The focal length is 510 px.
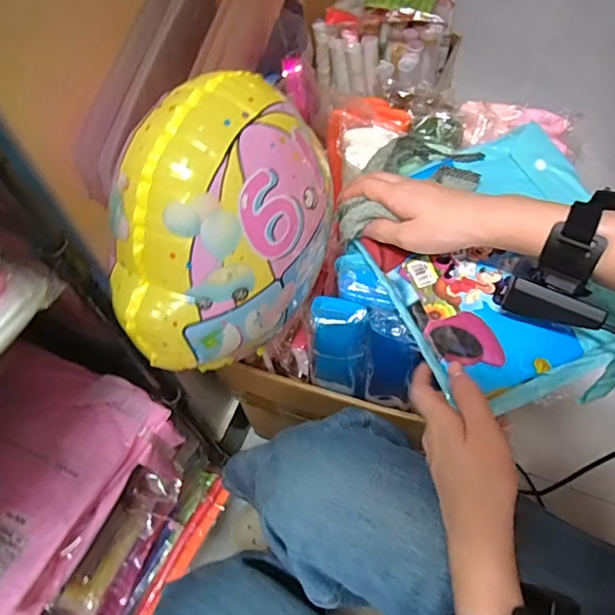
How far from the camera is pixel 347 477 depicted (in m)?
0.38

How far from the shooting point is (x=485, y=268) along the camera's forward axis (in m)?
0.43

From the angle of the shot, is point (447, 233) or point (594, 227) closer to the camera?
point (594, 227)

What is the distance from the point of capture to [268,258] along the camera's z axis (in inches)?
13.74

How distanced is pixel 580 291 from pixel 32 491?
0.49 m

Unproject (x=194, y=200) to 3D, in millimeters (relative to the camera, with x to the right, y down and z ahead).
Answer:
(-68, -64, 308)

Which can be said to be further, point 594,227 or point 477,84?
point 477,84

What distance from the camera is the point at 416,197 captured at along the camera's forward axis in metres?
0.41

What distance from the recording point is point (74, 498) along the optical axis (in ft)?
1.50

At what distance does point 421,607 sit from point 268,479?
143 mm

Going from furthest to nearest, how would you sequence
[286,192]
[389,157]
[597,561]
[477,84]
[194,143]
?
1. [477,84]
2. [389,157]
3. [597,561]
4. [286,192]
5. [194,143]

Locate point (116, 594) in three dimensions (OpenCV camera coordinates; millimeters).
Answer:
(-220, 330, 590)

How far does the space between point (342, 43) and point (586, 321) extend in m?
0.48

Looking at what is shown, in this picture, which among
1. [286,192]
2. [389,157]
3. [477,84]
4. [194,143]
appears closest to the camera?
[194,143]

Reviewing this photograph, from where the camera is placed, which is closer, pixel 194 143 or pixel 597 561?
pixel 194 143

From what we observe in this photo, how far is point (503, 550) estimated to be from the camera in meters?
0.30

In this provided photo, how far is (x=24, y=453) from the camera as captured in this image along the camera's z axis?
1.611ft

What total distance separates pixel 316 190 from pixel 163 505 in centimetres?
44.7

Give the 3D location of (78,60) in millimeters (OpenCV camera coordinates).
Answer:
(-243, -262, 543)

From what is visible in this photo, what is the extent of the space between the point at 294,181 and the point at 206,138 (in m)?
0.07

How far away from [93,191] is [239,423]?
61.6cm

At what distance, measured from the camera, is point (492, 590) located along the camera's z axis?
0.29 m

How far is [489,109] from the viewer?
55.5cm
